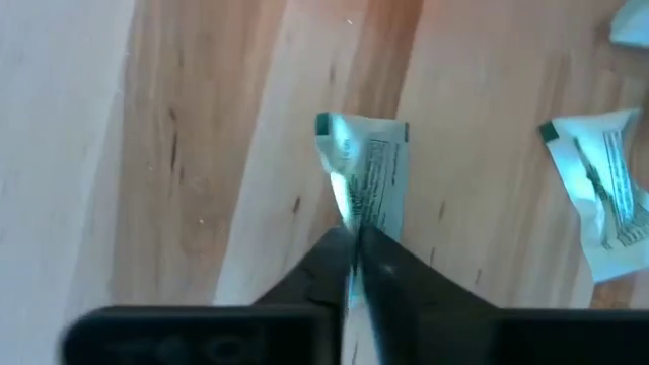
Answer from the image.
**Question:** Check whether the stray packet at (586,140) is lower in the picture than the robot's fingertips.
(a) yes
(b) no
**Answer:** (b) no

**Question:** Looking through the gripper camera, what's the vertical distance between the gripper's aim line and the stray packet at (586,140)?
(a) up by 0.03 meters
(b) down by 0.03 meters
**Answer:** (a) up by 0.03 meters

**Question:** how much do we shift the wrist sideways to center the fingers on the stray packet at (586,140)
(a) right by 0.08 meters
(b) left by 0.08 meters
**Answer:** (a) right by 0.08 meters

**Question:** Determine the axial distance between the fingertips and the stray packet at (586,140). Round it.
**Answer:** 0.01 meters

